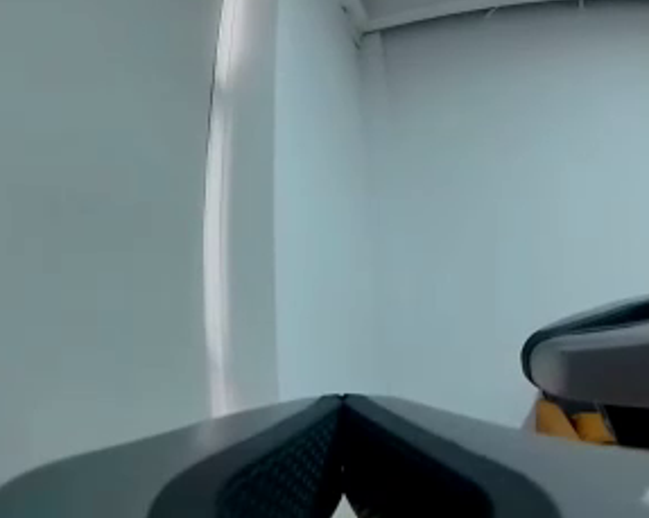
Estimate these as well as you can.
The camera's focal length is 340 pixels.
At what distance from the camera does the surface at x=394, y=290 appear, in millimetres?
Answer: That's 1730 mm.
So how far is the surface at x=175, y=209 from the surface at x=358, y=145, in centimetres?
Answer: About 106.4 cm.
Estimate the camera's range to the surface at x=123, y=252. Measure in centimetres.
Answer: Approximately 66.8 cm.
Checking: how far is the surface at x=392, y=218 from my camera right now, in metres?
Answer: Estimated at 1.743 m.
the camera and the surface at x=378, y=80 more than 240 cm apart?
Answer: nope
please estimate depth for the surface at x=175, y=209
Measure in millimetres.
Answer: Maybe 810 mm.
